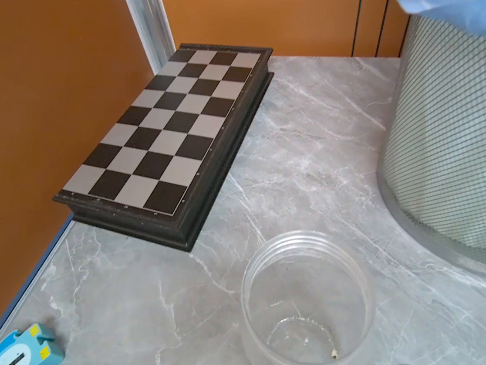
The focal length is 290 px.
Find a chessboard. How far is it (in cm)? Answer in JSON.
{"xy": [143, 187], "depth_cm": 31.1}
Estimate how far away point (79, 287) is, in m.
0.297
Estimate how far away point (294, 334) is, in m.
0.248
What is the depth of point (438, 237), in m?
0.261
